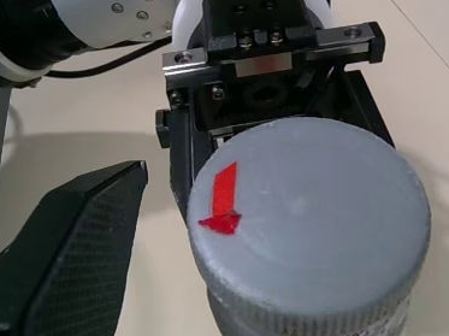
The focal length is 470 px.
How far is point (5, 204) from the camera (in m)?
0.332
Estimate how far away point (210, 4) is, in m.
0.159
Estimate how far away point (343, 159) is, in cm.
8.9
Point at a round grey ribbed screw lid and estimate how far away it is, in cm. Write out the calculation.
Location: (308, 213)
Opposite edges: (189, 228), (429, 228)
Apparent span = 429 − 189 = 240 px
Physical span ≈ 4.2 cm
Distance from the camera = focal length × physical span ÷ apparent span = 470 × 4.2 ÷ 240 = 8.2 cm
